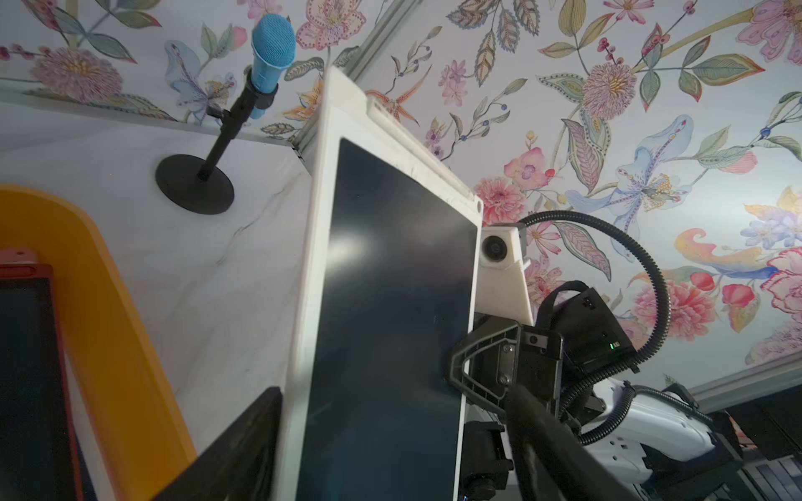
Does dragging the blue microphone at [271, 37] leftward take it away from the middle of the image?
Yes.

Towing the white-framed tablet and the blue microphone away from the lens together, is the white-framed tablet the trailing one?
Yes.

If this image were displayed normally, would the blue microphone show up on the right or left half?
Left.

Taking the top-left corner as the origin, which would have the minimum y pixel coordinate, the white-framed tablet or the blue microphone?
The blue microphone.

